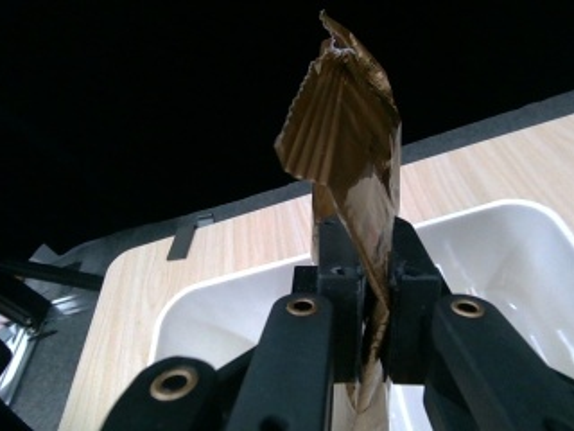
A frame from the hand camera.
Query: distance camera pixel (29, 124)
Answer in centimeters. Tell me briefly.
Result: 101.0cm, roughly.
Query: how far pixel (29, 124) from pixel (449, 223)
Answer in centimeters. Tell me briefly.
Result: Just about 109.3cm.
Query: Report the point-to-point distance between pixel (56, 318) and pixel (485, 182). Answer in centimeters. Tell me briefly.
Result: 145.3cm or so.
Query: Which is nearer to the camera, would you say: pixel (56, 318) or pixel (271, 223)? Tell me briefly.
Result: Pixel (271, 223) is nearer the lens.
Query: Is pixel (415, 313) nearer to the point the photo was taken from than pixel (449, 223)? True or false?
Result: true
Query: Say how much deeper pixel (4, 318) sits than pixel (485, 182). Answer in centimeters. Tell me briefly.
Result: 102.8cm, approximately.
